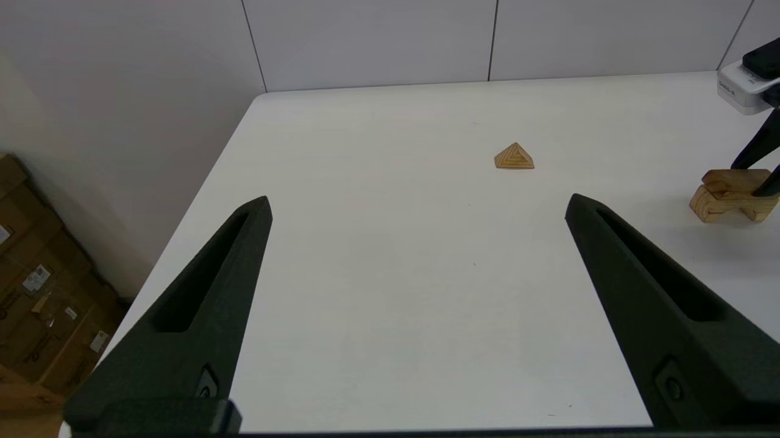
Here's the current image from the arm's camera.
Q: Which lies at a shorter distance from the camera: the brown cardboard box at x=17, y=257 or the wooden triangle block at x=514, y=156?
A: The wooden triangle block.
